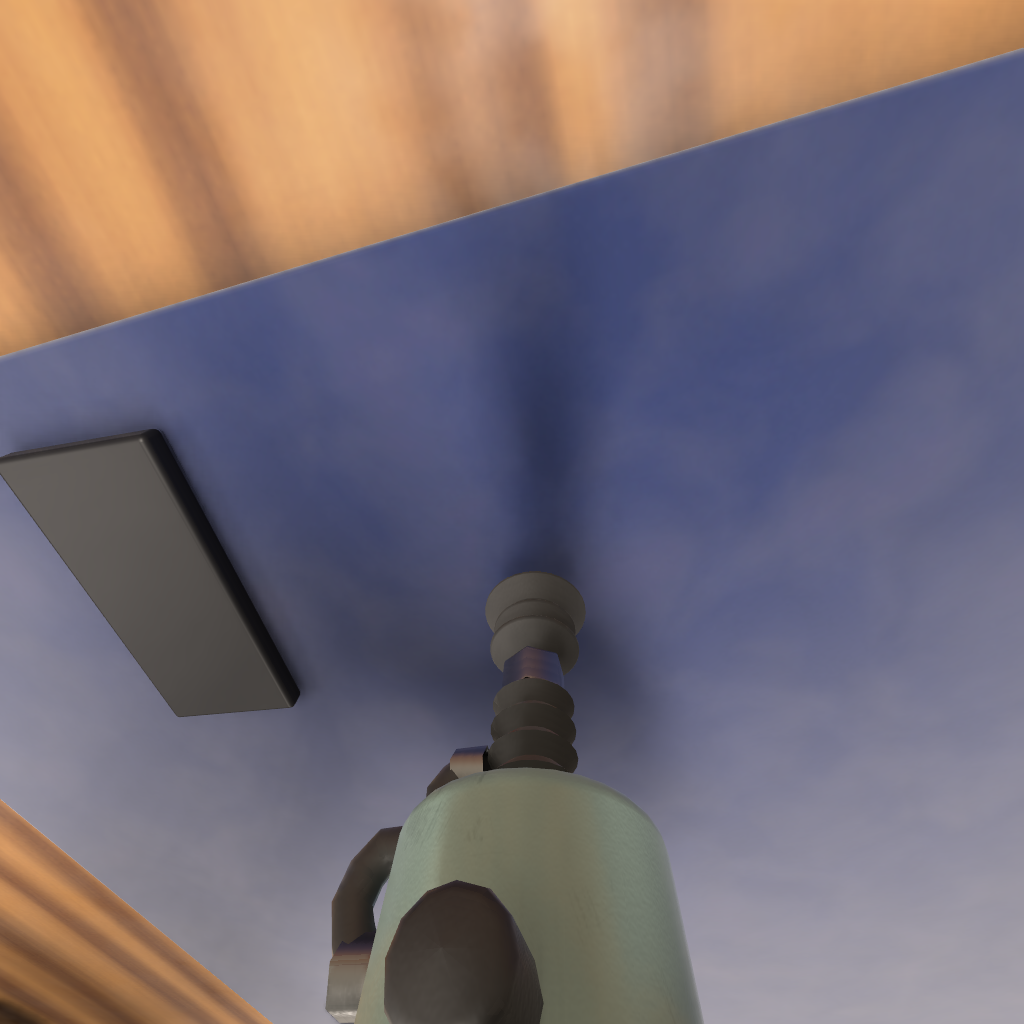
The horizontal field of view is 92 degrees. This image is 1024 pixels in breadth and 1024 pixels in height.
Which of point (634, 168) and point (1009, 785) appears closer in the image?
point (634, 168)

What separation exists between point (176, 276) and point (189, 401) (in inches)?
1.34

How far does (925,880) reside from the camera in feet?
0.76

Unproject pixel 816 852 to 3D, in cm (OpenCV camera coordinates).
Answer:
(14.1, 15.7, 22.6)

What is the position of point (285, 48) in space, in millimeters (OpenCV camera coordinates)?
(-51, -104, 110)

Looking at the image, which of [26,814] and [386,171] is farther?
[26,814]

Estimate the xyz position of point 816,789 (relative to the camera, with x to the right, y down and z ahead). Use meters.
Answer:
(0.127, 0.116, 0.204)

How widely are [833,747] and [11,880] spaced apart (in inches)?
18.86

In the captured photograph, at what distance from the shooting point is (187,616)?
0.17m

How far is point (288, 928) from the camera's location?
291 millimetres

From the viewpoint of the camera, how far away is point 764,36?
0.10 meters

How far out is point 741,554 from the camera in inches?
5.96

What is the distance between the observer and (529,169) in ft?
0.39

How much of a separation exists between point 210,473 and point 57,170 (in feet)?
0.27

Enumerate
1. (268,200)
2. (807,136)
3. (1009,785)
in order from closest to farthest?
(807,136) → (268,200) → (1009,785)

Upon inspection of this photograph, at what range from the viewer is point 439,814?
6.3cm

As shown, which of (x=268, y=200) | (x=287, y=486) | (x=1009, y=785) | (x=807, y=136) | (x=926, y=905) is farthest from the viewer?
(x=926, y=905)

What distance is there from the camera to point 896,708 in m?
0.18

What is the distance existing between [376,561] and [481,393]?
0.07 metres

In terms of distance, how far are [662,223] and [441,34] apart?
64mm

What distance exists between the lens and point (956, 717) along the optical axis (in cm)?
18.0

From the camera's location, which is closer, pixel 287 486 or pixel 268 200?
pixel 268 200
